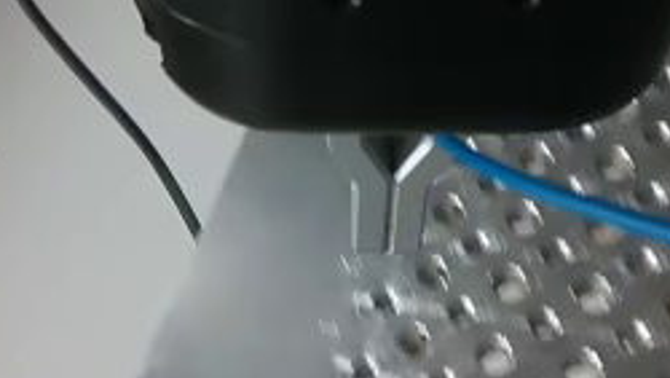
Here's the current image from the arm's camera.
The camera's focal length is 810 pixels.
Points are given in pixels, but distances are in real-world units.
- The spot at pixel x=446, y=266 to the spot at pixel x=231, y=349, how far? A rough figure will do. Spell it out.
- Six centimetres.
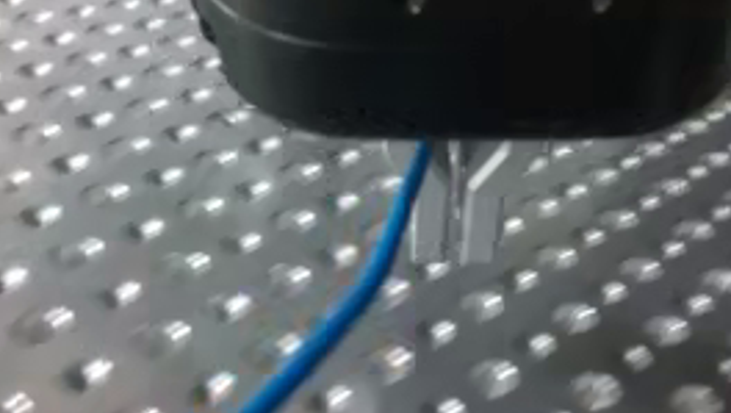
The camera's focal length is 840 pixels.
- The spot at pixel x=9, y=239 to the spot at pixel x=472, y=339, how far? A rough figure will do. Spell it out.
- Nine centimetres.
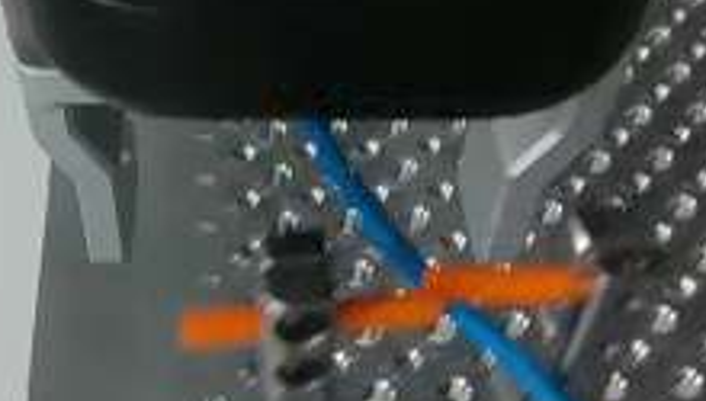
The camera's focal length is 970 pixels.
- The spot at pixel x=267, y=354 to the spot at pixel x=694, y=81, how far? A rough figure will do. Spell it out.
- Thirty centimetres.
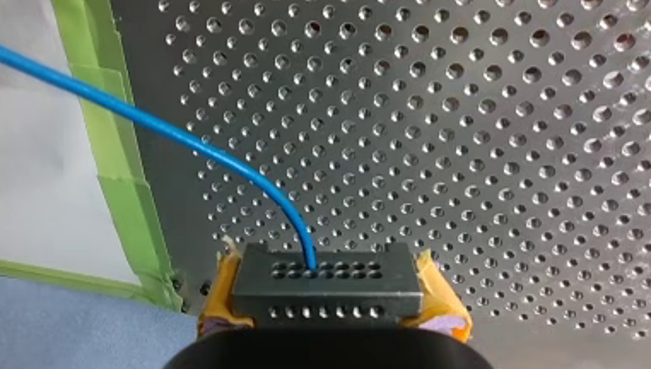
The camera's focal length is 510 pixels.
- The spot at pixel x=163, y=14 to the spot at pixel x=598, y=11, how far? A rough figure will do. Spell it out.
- Twenty-four centimetres.
